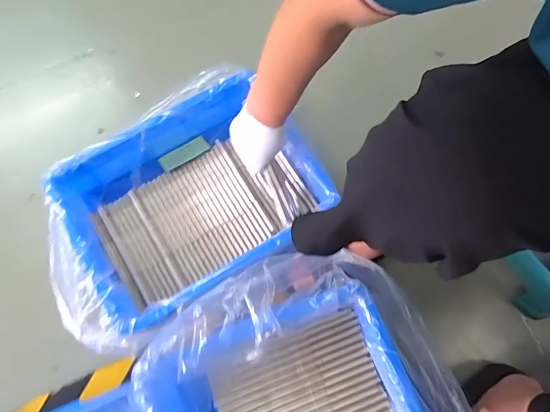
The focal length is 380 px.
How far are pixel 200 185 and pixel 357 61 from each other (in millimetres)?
370

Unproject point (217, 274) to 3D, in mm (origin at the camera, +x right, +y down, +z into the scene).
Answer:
(-91, 107, 598)

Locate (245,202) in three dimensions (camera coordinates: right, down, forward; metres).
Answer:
(-0.054, -0.006, 0.689)

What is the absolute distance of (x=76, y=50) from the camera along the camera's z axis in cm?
130.9

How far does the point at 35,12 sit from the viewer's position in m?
1.193

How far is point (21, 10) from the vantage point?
46.22 inches

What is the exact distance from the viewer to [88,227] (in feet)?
2.099

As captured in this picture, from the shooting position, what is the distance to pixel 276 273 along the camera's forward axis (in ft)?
1.875

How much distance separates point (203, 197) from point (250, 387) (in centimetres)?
33.3

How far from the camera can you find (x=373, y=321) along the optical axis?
47.4 centimetres

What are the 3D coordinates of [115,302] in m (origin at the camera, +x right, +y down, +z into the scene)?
(-0.242, 0.146, 0.576)

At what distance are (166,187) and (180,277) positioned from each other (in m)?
0.166

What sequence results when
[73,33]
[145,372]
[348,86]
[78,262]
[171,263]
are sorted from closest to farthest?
1. [145,372]
2. [78,262]
3. [171,263]
4. [348,86]
5. [73,33]

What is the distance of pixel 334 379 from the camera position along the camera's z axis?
19.86 inches

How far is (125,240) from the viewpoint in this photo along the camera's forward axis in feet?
2.199

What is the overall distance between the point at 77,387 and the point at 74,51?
1.111 metres

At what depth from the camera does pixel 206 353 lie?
1.511 ft

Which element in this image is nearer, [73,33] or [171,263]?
[171,263]

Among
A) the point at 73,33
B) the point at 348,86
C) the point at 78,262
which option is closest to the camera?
the point at 78,262

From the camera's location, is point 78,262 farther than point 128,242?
No

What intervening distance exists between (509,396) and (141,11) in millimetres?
1492

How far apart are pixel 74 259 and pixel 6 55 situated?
1.050 metres

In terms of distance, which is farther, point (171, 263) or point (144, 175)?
point (144, 175)
